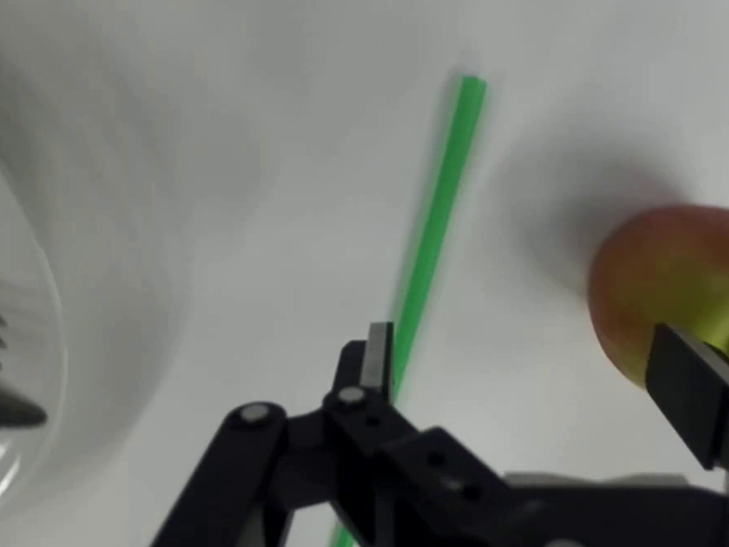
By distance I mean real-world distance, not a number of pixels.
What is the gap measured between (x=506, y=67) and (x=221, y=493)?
152 millimetres

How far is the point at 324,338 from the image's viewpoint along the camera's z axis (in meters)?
0.227

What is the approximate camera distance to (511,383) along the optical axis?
24.6 centimetres

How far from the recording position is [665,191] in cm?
20.5

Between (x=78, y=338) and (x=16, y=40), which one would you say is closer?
(x=16, y=40)

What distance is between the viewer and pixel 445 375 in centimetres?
24.0

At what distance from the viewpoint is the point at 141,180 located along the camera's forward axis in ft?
0.629

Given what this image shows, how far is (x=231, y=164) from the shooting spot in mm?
191

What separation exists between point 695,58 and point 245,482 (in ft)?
0.626

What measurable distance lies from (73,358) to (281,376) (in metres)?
0.077

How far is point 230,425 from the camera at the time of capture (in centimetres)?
11.0

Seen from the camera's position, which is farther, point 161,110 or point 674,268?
point 161,110

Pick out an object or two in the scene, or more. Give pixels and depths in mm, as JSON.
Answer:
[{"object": "green straw", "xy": [435, 224], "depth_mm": 205}, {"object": "apple", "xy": [698, 273], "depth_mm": 154}]

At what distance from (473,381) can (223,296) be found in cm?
11.1

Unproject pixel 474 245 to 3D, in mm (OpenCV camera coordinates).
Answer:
(42, -11, 211)

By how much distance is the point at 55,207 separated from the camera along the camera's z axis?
194 millimetres

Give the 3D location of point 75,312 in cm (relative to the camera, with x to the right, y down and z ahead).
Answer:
(-10.4, 1.4, 21.4)

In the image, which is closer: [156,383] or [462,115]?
[462,115]
